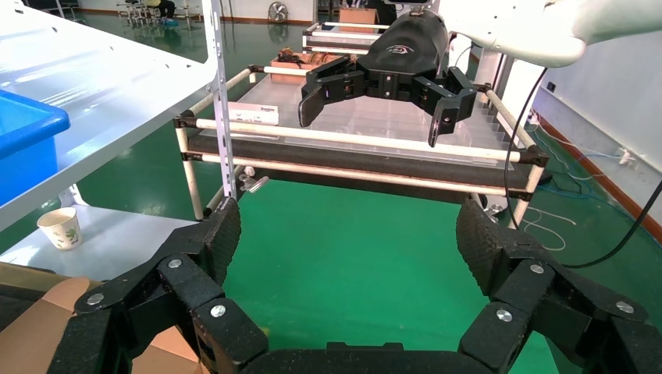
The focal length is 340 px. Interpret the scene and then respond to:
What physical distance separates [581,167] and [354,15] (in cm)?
246.0

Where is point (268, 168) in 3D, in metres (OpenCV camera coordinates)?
(-0.198, -0.071, 1.070)

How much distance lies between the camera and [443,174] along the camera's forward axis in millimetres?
982

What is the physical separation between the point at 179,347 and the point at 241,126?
70.2cm

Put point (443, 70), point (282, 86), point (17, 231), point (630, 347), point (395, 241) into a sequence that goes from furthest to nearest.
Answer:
point (17, 231) → point (282, 86) → point (395, 241) → point (443, 70) → point (630, 347)

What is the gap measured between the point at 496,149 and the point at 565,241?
1442mm

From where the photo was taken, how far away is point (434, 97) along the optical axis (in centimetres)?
28.9

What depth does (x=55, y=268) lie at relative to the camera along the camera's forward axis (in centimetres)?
68.6

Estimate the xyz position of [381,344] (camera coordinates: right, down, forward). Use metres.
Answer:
(0.072, 0.222, 0.490)

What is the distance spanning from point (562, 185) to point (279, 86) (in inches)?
93.23

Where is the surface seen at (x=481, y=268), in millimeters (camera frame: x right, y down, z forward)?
(59, 31, 134)

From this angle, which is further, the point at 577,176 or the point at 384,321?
the point at 577,176

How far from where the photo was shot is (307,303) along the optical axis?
1.766 feet

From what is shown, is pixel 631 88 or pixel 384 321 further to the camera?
pixel 631 88

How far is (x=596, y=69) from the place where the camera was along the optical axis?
2754mm

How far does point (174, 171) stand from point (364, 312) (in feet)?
7.596

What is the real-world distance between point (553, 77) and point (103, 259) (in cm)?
397.0

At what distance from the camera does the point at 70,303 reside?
0.405m

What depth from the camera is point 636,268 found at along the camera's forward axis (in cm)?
190.0

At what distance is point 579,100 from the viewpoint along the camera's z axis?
2.928 m

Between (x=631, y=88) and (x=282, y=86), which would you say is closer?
(x=282, y=86)

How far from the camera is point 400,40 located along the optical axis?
13.10 inches

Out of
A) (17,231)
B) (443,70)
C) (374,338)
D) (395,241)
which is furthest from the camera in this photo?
(17,231)
